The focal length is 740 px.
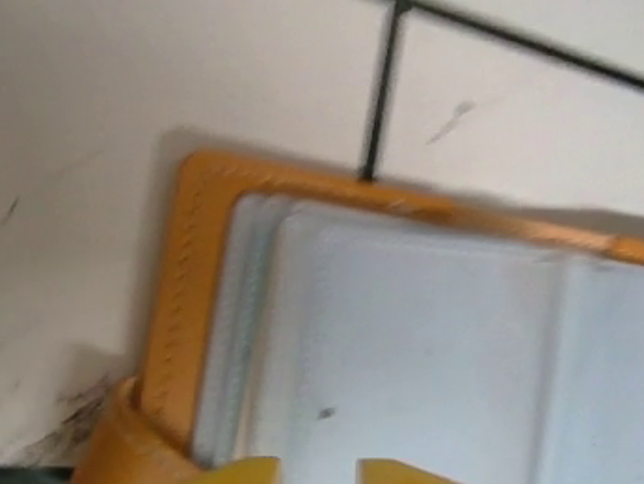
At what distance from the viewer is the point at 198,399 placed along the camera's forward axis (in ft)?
0.43

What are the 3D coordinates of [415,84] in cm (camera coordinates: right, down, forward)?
(1.9, -3.3, 15.3)

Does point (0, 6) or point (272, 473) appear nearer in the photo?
point (272, 473)

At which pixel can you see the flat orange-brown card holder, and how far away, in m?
(462, 369), 0.154 m

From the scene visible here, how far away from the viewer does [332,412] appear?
0.14m

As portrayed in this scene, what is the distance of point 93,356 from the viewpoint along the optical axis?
0.13 m

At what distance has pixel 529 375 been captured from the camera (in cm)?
16.1

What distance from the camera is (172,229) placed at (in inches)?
5.09

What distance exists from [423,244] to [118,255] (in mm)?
60

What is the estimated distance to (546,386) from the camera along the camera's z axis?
163 millimetres

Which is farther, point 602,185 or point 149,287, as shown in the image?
point 602,185

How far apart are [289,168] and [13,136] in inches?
1.93

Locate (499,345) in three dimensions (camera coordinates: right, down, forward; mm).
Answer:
(38, 22, 158)

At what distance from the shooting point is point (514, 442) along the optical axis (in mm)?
161

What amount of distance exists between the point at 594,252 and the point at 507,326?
3.1 centimetres

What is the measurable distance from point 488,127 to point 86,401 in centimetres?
10.0

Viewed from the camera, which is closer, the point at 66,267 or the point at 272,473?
the point at 272,473

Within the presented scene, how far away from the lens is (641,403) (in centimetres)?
17.4
